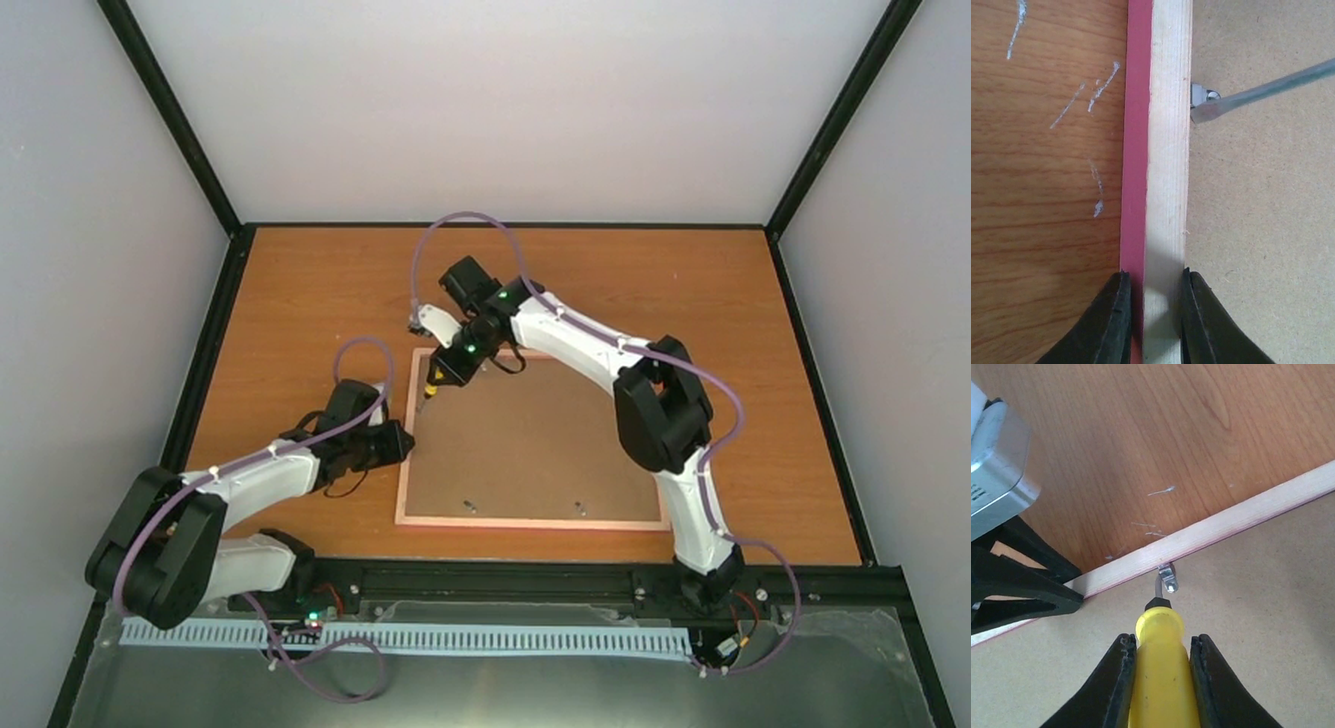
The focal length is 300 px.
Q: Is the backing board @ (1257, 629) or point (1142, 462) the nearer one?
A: The backing board @ (1257, 629).
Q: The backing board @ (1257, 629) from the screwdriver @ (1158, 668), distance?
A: 0.119 m.
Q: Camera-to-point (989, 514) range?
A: 0.110 m.
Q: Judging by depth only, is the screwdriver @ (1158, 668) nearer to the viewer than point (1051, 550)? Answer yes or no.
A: Yes.
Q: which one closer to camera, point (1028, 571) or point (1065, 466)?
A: Point (1028, 571).
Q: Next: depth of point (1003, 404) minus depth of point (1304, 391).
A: -0.063 m.
